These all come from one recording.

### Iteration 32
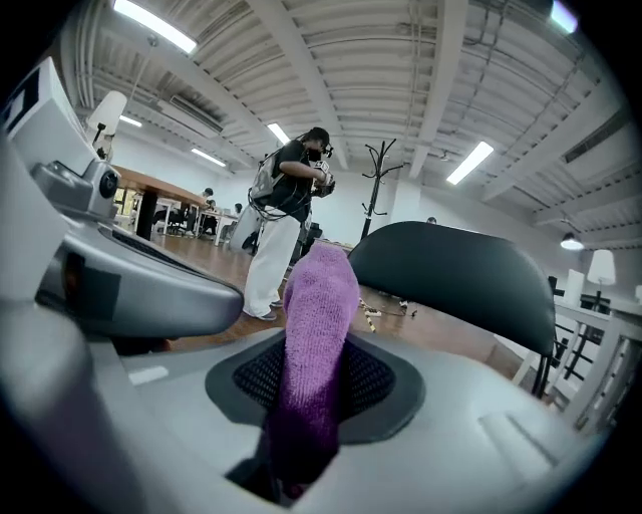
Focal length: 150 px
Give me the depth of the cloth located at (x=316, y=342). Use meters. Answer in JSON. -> {"value_m": 0.07}

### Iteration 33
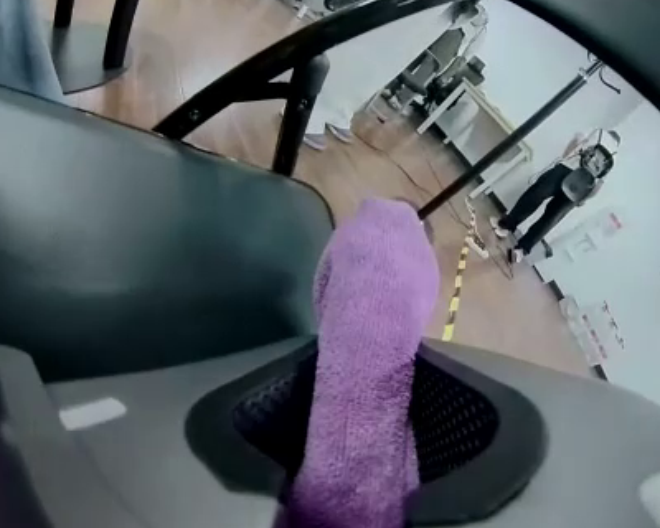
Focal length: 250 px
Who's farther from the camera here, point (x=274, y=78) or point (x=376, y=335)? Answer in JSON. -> {"value": "point (x=274, y=78)"}

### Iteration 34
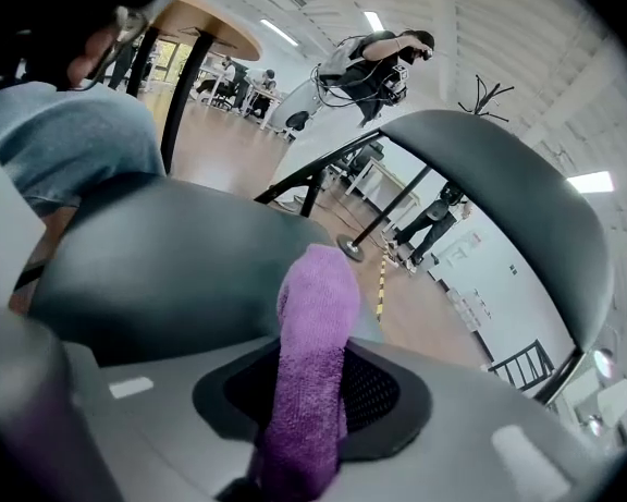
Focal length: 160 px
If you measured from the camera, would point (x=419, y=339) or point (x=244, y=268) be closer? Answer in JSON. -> {"value": "point (x=244, y=268)"}
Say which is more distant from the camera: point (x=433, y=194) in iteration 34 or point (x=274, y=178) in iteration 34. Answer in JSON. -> {"value": "point (x=433, y=194) in iteration 34"}
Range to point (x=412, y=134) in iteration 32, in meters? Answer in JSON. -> {"value_m": 1.93}
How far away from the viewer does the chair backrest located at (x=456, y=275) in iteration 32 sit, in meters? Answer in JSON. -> {"value_m": 0.21}
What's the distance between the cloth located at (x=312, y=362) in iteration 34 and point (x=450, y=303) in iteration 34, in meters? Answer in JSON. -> {"value_m": 3.39}
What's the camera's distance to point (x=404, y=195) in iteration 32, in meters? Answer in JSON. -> {"value_m": 2.86}
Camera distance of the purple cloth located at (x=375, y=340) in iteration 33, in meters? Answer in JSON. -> {"value_m": 0.08}
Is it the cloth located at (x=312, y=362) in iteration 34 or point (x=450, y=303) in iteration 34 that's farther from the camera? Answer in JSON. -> {"value": "point (x=450, y=303) in iteration 34"}
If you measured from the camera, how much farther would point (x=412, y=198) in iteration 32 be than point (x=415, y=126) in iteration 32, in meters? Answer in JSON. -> {"value_m": 1.04}
